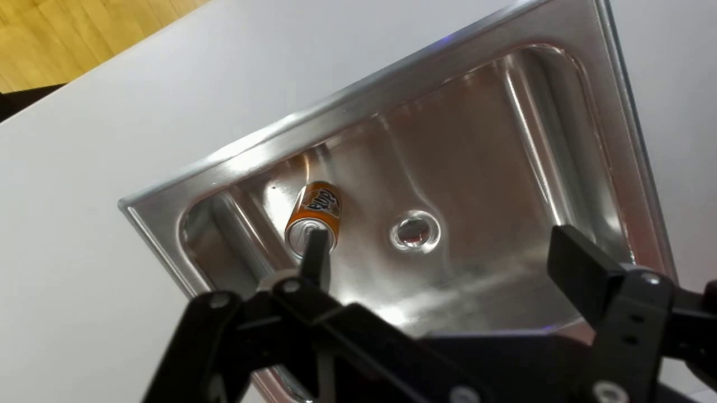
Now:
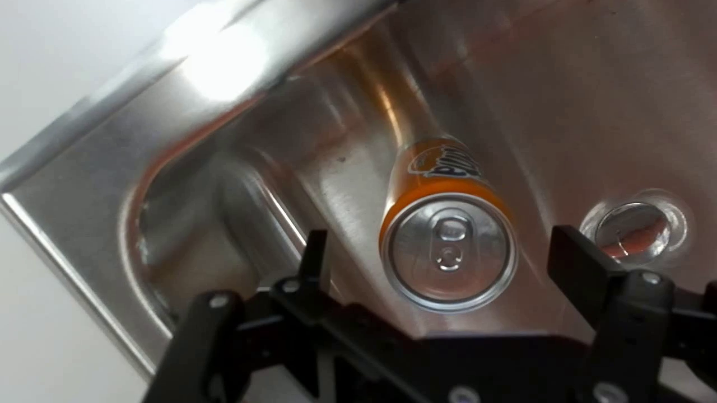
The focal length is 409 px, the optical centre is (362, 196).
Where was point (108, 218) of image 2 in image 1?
[173, 220]
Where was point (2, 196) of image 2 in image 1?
[127, 208]
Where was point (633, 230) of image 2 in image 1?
[415, 231]
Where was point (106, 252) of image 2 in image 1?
[170, 233]
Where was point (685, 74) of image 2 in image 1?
[431, 164]
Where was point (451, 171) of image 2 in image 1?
[315, 207]
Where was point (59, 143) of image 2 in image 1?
[157, 190]
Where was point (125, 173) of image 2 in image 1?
[183, 203]
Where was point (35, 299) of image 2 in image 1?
[132, 251]
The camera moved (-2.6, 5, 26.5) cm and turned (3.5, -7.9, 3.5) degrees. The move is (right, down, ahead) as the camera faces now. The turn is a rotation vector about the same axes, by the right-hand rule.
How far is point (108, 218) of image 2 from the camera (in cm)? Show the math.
Match in image 1: (173, 220)
Lens distortion: small
Corrected for the turn = (173, 220) rotated by (-3.5, 7.9, -3.5) degrees = (239, 253)
Disparity in x = 239 - 108 = 131 px
Pixels from centre = 239 - 362 = -123 px
Depth = (focal length * move right - pixels from centre * move ahead) / disparity = (409 * (-2.6) - (-123) * 26.5) / 131 = (-1063.4 - (-3259.5)) / 131 = 2196.1 / 131 = 16.8 cm
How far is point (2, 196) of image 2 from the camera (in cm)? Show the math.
Match in image 1: (127, 208)
Lens distortion: small
Corrected for the turn = (127, 208) rotated by (-3.5, 7.9, -3.5) degrees = (198, 243)
Disparity in x = 198 - 2 = 196 px
Pixels from centre = 198 - 362 = -164 px
Depth = (focal length * move right - pixels from centre * move ahead) / disparity = (409 * (-2.6) - (-164) * 26.5) / 196 = (-1063.4 - (-4346)) / 196 = 3282.6 / 196 = 16.7 cm
